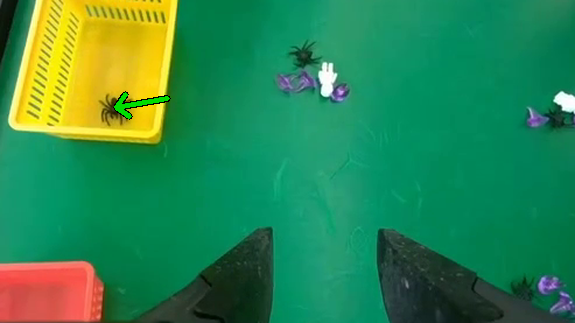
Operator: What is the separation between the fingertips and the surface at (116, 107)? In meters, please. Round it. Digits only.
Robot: 0.31
